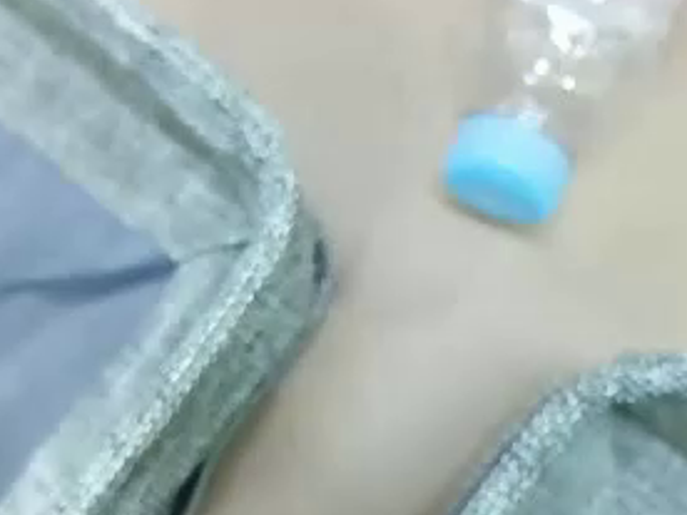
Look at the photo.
[request] How far away does point <571, 279> sit from the point where this was shot? Round it. Tell me briefly.
[reply] Roughly 25 cm from the viewpoint.
[request] distance from camera to point <416, 449>? Round it. Tell me briefly.
[reply] Roughly 24 cm.
[request] Next, the distance between point <660, 459> and point <16, 307>. Round it. Tell me briefly.
[reply] Approximately 18 cm.
[request] Do you think point <660, 459> or point <200, 376> is closer to the camera? Answer in a sentence.
[reply] I'd say point <200, 376>.
[request] Between point <200, 376> and point <414, 414>, what's the distance? Round it. Tell me briefly.
[reply] Looks like 9 cm.
[request] Does point <344, 217> lie beyond 10 cm of the camera?
[reply] yes
